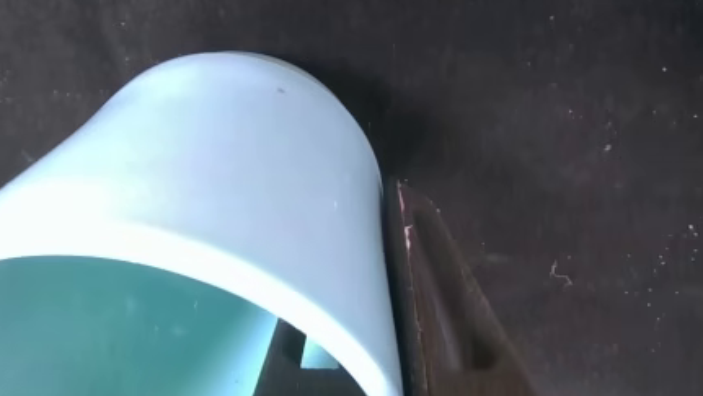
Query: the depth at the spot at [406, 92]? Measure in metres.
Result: From where the picture was taken, the spot at [406, 92] is about 0.146 metres away.
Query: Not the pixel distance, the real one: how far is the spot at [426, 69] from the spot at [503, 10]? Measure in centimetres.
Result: As the crow flies, the spot at [426, 69] to the spot at [503, 10] is 2.3 centimetres.
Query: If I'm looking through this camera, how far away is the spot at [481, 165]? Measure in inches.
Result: Along the camera's viewing axis, the spot at [481, 165] is 6.2 inches out.
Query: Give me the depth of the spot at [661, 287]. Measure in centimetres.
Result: The spot at [661, 287] sits 17.8 centimetres from the camera.
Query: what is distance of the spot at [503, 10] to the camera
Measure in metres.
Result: The camera sees the spot at [503, 10] at a depth of 0.135 metres.
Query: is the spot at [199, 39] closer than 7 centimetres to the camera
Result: No.
